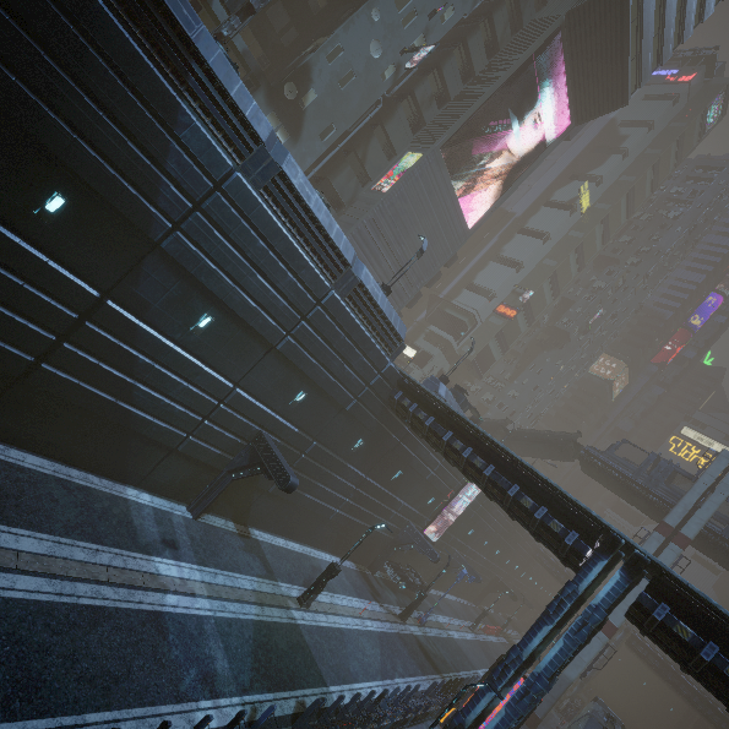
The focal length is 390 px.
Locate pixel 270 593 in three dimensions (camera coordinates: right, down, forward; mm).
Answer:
(-4311, 10512, 17839)

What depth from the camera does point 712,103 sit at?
60.4 m

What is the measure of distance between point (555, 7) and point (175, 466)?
43.9 m

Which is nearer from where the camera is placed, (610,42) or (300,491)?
(300,491)

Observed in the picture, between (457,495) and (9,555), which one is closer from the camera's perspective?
(9,555)

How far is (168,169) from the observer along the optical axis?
12.1m

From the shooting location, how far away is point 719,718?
4154 cm

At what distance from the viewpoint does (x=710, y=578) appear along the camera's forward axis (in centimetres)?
7583

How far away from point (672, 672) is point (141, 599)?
200 feet

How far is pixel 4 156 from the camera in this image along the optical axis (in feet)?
33.5

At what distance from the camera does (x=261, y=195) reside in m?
14.7

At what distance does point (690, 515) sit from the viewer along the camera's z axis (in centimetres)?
3112

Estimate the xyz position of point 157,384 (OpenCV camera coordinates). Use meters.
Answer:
(-7.84, 0.75, 14.90)

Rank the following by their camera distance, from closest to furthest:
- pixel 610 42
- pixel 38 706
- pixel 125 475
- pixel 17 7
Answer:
pixel 38 706, pixel 17 7, pixel 125 475, pixel 610 42

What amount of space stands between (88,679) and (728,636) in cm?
1737

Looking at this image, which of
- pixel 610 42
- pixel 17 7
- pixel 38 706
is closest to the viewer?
pixel 38 706

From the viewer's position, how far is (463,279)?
6043cm

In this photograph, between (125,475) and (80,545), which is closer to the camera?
(80,545)

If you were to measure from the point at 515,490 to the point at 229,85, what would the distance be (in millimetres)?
18128

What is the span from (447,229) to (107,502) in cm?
3119

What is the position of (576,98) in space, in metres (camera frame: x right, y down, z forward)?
(19.19, -24.00, 35.69)

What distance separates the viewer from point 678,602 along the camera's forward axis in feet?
40.3

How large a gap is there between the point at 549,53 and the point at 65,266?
62075 millimetres
